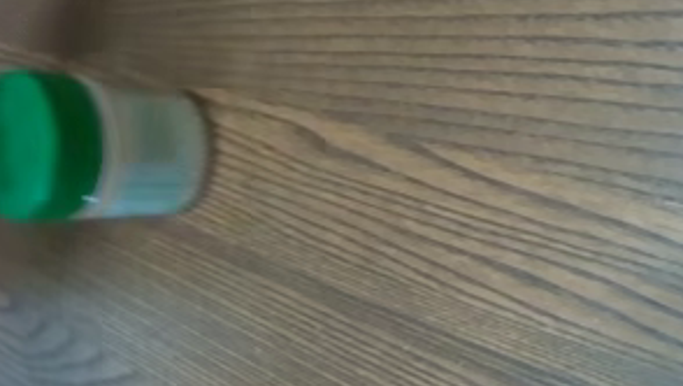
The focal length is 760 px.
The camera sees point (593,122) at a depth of 0.26 metres.
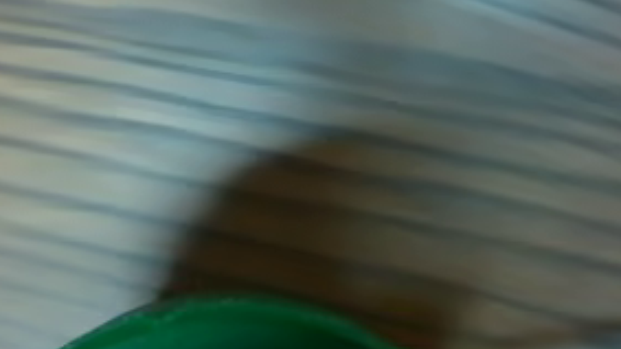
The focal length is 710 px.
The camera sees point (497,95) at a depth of 0.14 metres.
